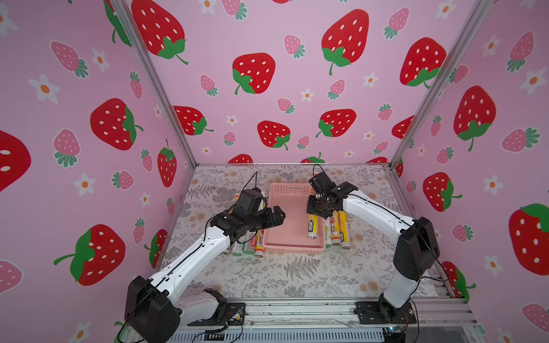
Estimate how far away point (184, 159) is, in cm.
119.1
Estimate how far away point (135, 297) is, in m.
0.401
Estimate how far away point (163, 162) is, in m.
0.970
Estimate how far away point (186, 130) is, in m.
1.088
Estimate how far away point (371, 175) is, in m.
1.187
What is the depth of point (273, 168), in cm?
122.1
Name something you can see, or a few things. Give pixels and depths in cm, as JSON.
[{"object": "aluminium rail frame", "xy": [261, 313], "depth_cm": 76.7}]
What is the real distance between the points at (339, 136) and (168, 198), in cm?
92.3
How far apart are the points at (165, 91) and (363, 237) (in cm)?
110.1
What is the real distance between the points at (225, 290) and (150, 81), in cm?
89.7
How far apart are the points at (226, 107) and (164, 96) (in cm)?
26.1
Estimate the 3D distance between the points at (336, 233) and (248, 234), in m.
0.390
